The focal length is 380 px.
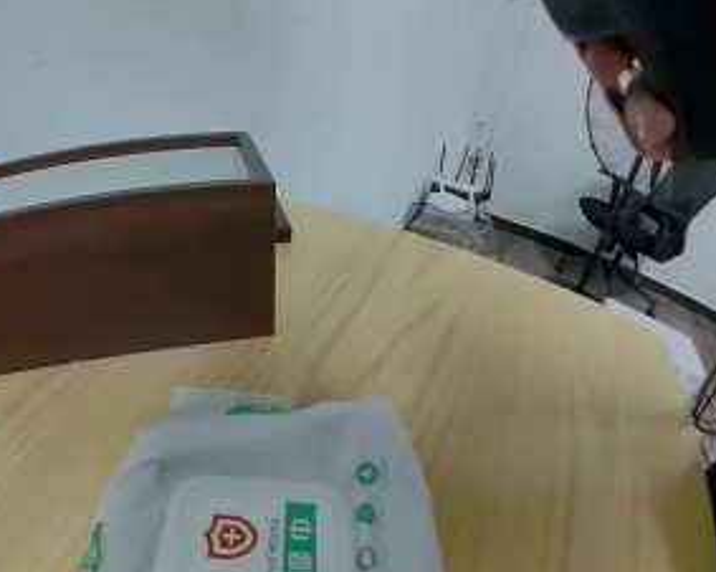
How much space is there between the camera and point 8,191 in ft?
0.735

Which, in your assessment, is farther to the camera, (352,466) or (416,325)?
(416,325)

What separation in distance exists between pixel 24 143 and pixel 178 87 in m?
0.219

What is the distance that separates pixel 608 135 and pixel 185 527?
2109 mm

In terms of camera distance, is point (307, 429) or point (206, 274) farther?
point (206, 274)

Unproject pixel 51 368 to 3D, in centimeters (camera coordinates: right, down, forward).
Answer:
(-18.7, 4.0, 18.9)

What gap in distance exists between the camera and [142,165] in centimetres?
25.7

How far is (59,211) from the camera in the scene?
15.7cm

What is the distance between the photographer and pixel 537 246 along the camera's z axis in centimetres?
272.8

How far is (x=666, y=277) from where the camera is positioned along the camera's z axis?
2504mm

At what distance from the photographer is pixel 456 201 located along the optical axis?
1784mm

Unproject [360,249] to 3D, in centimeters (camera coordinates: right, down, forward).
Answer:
(0.2, -3.4, 36.3)

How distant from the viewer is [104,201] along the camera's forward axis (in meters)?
0.165

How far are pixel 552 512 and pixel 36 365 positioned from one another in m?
0.308

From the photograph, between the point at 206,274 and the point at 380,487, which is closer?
the point at 380,487

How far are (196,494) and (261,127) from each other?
26.22 inches

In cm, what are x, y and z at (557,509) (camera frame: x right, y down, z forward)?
(10.7, 10.9, 16.2)

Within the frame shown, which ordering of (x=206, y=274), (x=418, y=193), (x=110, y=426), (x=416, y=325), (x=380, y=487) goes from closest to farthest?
(x=380, y=487) < (x=110, y=426) < (x=206, y=274) < (x=416, y=325) < (x=418, y=193)

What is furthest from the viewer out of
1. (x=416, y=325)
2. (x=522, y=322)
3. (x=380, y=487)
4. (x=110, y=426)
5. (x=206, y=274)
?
(x=522, y=322)

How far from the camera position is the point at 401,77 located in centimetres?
119.4

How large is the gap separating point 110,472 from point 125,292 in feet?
0.316

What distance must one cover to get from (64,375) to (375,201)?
1238mm

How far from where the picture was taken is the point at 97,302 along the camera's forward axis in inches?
7.31
